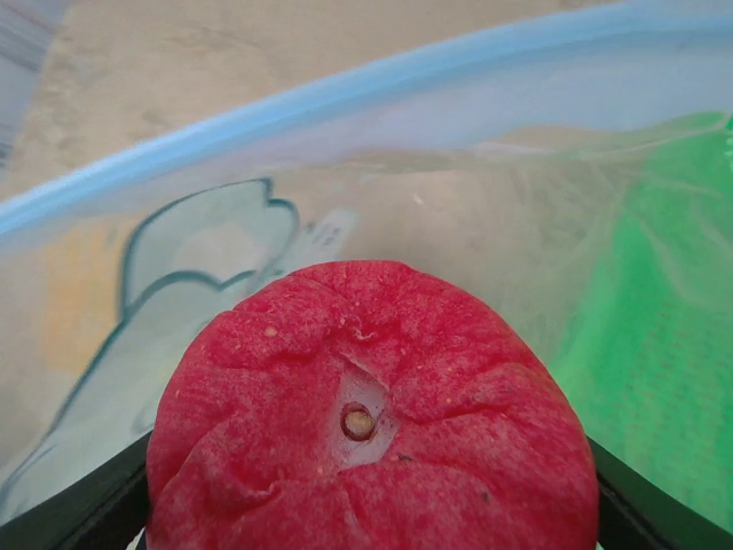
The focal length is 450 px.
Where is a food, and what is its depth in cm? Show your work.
Pixel: (360, 409)
Opposite edges: (159, 405), (569, 405)
Span in the image = 569 - 159 = 410 px
Actual span ~ 7.1 cm
Depth = focal length * actual span / span in the image = 450 * 7.1 / 410 = 7.8 cm
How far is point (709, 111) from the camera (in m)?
0.263
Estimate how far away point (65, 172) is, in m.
0.437
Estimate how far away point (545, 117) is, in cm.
29.3
